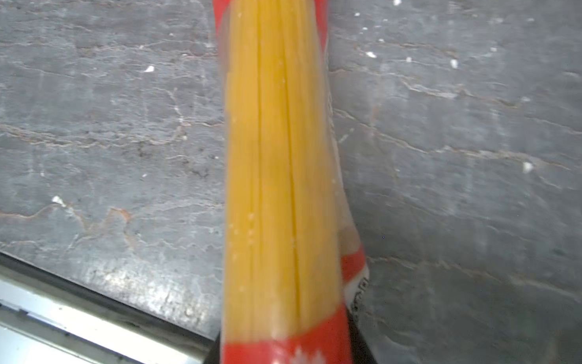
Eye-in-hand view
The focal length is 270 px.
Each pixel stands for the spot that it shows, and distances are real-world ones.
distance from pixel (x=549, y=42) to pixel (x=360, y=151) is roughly 0.165 m
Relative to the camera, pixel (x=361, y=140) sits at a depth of 0.170 m.
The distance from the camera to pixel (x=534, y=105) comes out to 0.178 m.
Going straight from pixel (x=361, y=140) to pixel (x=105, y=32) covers 0.186 m.
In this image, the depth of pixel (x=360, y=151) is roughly 0.169 m.
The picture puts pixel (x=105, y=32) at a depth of 0.175 m.
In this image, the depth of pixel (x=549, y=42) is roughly 0.186 m.
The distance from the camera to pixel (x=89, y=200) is 0.158 m.
